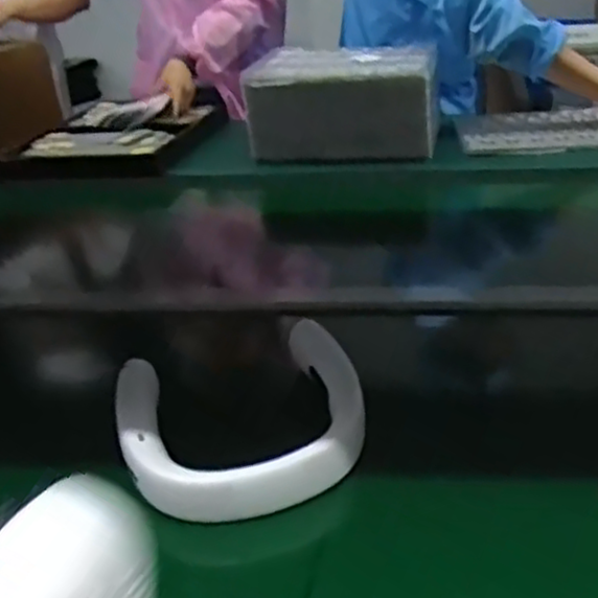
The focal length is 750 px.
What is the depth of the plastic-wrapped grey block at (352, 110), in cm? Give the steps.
Endpoints: (244, 103), (437, 99)
Physical span ≈ 36.3 cm
Span in the image = √((437 - 244)² + (103 - 99)²) = 193 px
Depth = focal length · physical span / span in the image = 750 · 36.3 / 193 = 141.1 cm
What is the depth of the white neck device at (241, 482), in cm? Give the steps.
Endpoints: (121, 453), (362, 396)
Physical span ≈ 20.6 cm
Span in the image = √((362 - 121)² + (453 - 396)²) = 248 px
Depth = focal length · physical span / span in the image = 750 · 20.6 / 248 = 62.3 cm
